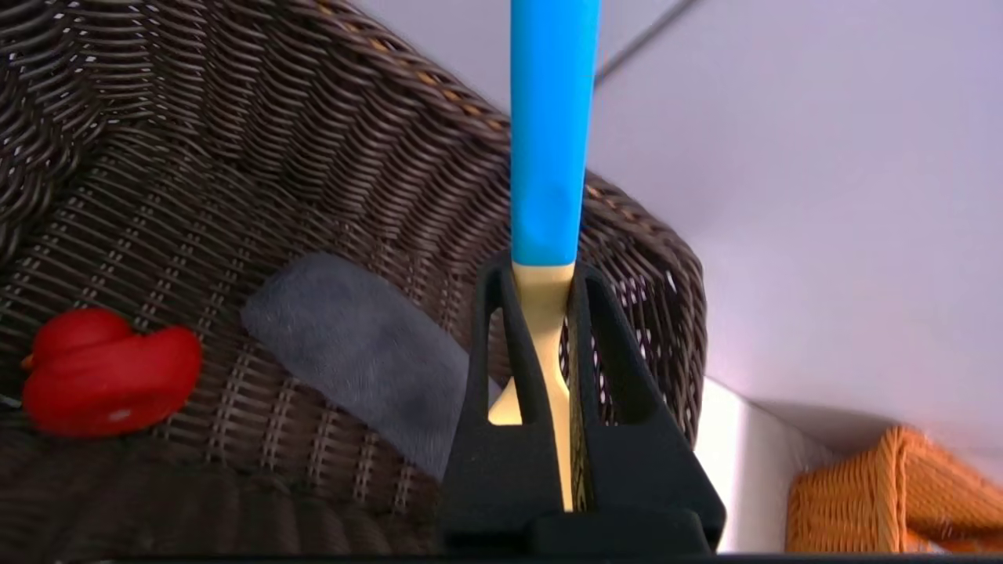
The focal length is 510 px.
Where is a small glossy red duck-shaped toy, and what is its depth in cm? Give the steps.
Pixel: (110, 376)
Endpoints: (112, 311), (112, 435)
Size in the image = 435 − 311 = 124 px
Physical size ≈ 4.4 cm
Depth = focal length × physical size / size in the image = 510 × 4.4 / 124 = 18.1 cm
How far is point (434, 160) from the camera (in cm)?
21.7
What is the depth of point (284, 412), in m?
0.229
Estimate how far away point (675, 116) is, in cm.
19.2
